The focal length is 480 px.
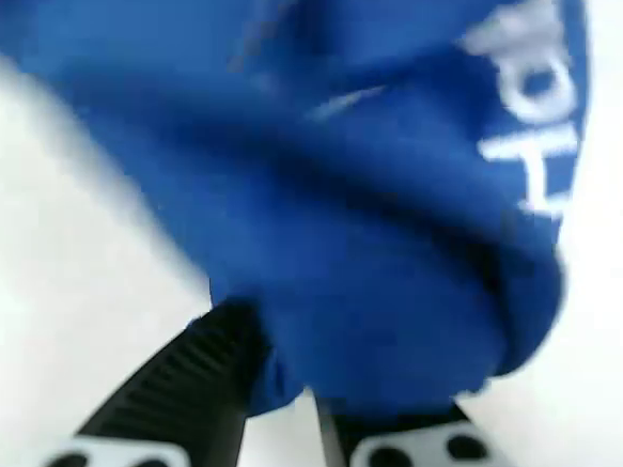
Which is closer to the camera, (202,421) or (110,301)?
(202,421)

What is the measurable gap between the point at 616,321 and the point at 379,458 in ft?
0.36

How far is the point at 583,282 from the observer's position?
5.69 inches

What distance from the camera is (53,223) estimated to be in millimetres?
154

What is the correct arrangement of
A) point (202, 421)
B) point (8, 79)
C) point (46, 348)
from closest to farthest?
point (202, 421) → point (8, 79) → point (46, 348)

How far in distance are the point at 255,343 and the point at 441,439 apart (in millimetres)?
49

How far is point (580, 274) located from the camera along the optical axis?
14.4 cm

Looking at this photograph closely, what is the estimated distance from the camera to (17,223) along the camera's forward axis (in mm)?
155

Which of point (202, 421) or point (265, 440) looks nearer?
point (202, 421)

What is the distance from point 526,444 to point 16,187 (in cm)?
18.6

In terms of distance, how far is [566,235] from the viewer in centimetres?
14.0

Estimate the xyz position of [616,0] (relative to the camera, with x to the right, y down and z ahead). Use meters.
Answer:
(0.076, -0.058, 0.119)

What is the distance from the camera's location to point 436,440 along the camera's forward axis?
3.07 inches

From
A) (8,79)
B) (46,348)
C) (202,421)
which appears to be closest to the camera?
(202,421)

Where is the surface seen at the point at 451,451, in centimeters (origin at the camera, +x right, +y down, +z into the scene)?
(2.2, 3.5, 7.8)

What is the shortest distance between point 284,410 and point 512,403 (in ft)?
0.25

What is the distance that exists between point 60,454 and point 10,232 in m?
0.11

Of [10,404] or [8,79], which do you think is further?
[10,404]

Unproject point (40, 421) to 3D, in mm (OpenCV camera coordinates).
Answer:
(-98, 68, 176)

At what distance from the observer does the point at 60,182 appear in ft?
0.49

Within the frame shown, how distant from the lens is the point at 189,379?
0.09 m

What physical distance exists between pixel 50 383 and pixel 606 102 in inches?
7.71

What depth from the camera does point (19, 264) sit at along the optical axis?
16.0cm
